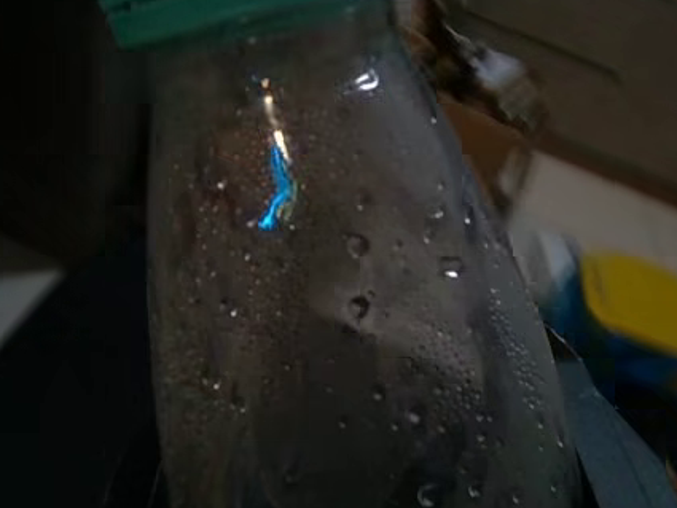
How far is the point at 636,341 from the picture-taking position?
1.05 m

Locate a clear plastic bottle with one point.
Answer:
(327, 327)

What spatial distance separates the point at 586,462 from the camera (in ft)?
0.23

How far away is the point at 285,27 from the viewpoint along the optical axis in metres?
0.07

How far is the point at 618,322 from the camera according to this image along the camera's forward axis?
1068 millimetres

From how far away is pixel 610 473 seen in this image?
0.07 metres

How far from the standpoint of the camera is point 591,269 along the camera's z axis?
116.1cm

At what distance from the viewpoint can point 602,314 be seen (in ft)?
3.53
